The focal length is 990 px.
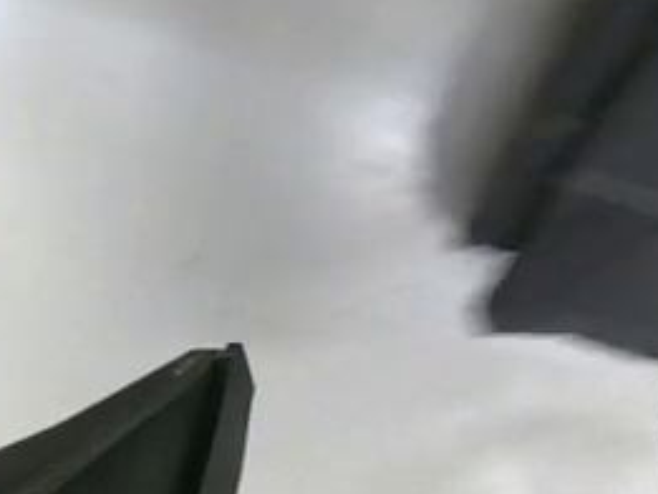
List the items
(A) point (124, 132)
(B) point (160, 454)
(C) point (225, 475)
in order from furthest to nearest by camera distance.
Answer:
(A) point (124, 132) > (C) point (225, 475) > (B) point (160, 454)

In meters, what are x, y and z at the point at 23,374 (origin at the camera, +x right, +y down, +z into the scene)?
(-0.065, 0.028, 0.229)

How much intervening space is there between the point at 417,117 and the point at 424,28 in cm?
1.9

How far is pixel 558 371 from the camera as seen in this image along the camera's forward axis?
255mm

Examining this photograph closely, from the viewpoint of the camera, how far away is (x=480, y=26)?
0.626 ft

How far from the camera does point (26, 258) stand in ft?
0.689

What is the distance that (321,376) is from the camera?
24.3 cm

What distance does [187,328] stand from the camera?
0.227m

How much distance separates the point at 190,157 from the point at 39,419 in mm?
78

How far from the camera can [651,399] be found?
0.267 meters

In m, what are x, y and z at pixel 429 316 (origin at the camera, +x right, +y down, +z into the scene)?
(0.024, 0.017, 0.236)

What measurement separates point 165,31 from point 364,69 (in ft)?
0.122

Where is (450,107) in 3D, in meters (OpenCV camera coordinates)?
(0.025, -0.028, 0.201)

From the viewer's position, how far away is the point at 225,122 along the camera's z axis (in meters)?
0.197

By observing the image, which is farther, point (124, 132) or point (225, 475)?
point (124, 132)

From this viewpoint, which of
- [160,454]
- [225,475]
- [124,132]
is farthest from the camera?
[124,132]

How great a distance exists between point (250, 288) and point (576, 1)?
0.093 m

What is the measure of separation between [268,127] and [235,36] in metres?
0.020

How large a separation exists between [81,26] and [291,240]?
2.42 inches

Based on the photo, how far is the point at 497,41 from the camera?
0.193 meters

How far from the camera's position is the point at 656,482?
29.2 cm
